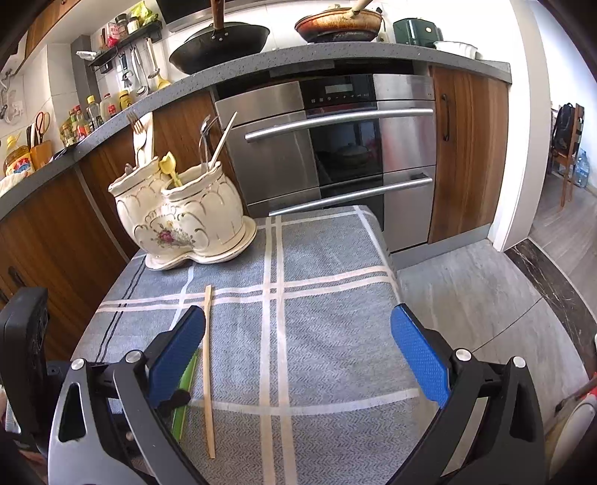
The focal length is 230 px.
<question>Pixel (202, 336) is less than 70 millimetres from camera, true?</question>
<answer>No</answer>
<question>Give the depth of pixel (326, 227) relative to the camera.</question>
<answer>Maybe 306 millimetres.</answer>
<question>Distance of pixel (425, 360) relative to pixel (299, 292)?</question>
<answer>approx 165 millimetres</answer>
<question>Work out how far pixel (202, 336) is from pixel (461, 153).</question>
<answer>My estimate is 839 millimetres.</answer>
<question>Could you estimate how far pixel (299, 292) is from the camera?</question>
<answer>229 millimetres.</answer>
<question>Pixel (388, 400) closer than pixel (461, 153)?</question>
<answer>Yes</answer>
